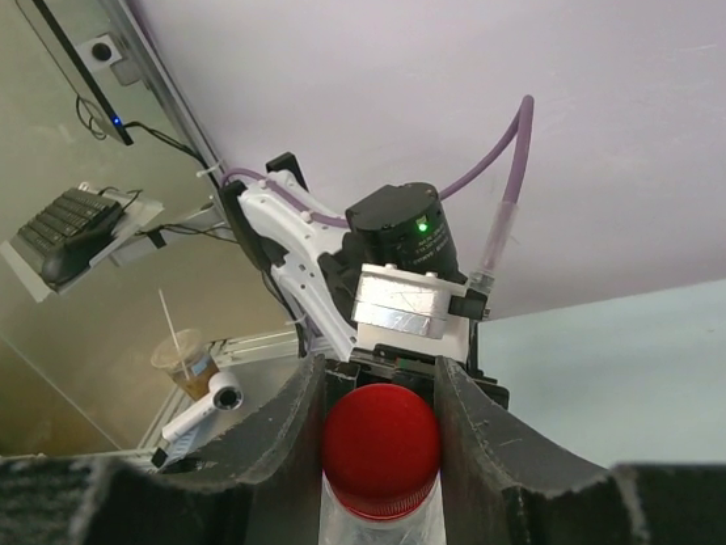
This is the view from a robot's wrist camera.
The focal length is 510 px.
Operator: Trimming the image from the bottom edge upward, which of the red-labelled bottle seen at 389,541 or the red cap seen at 380,440 stays visible longer?
Robot: the red cap
Operator: If a torch held at the camera lights two identical objects, which ends up lit more strongly, the red cap seen at 380,440 or the red-labelled bottle seen at 389,541?
Robot: the red cap
